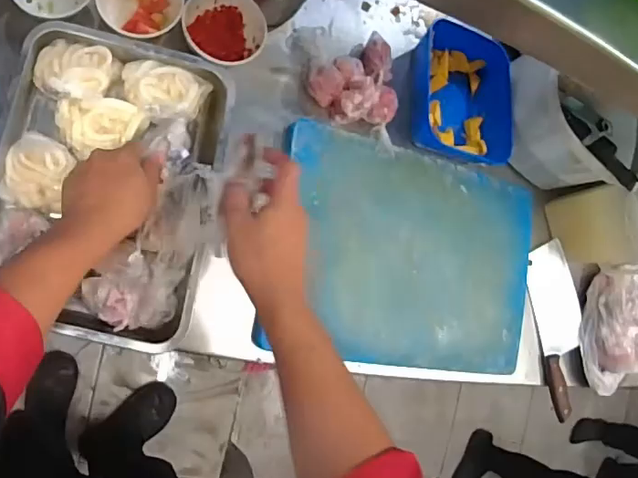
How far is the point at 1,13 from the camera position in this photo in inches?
22.76

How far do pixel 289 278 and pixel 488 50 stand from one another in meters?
0.578

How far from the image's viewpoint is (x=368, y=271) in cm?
76.3

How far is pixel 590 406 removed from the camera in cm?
216.9

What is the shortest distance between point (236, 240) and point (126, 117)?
23.1 centimetres

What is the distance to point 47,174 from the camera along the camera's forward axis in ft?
1.799

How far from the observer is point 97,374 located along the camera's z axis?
4.505ft

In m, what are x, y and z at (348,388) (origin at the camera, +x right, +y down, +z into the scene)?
(0.028, 0.123, 0.457)

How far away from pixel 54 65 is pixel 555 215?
849 millimetres

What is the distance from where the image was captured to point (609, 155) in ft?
2.421

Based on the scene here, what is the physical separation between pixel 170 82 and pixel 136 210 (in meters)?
0.199

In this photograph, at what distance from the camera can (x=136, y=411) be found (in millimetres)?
1293

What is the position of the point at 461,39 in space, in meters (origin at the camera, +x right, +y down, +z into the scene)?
(0.241, -0.304, 0.841)

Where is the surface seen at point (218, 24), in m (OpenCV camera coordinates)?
(-0.123, -0.279, 0.690)

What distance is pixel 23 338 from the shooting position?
1.154ft

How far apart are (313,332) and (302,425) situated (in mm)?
78

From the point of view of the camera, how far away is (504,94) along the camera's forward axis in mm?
854
